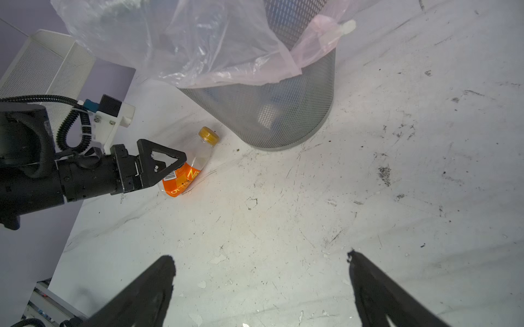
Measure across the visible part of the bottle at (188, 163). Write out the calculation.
Actual size ≈ 15.2 cm
Opposite edges: (166, 194), (213, 131)
Size in pixels = √((213 - 166)² + (194 - 131)²) = 79 px
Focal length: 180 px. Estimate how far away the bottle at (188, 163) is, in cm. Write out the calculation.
Distance = focal length × actual size / size in pixels = 180 × 15.2 / 79 = 34.6 cm
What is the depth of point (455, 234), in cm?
22.0
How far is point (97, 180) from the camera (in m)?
0.256
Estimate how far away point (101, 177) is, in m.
0.259
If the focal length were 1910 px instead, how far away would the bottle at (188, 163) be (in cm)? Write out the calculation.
Distance = focal length × actual size / size in pixels = 1910 × 15.2 / 79 = 367.5 cm
